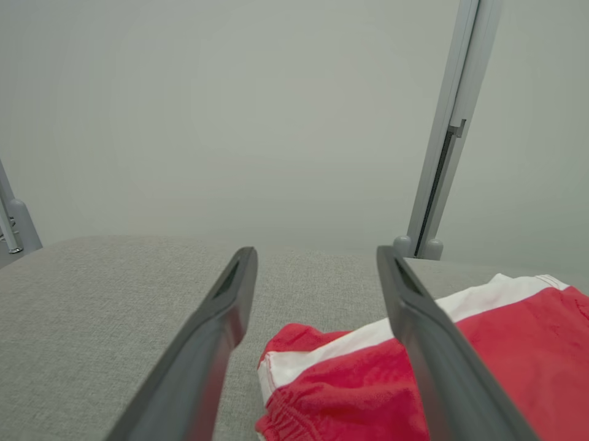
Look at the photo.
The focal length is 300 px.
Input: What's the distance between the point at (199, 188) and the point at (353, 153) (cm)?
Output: 35.8 cm
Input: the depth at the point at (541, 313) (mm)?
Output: 234 mm
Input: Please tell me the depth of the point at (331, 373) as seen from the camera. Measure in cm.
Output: 14.8 cm
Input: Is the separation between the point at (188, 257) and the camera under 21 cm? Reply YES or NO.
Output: NO
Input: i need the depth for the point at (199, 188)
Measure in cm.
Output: 72.0 cm
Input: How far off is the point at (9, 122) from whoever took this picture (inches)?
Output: 28.0 in
